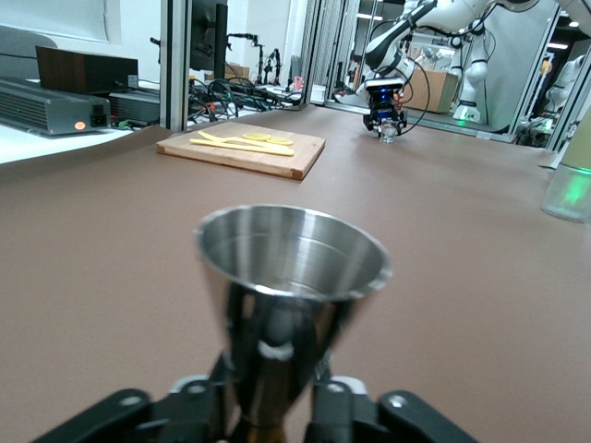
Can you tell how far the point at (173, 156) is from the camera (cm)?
~56.3 cm.
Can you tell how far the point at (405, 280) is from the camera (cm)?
~31.5 cm.
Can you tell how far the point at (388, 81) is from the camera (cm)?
~103.3 cm.
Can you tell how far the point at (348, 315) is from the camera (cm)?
~7.7 cm.
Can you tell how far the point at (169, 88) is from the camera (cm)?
~66.0 cm.
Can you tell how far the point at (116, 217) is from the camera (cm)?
~34.1 cm.
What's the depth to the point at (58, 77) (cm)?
~63.2 cm.
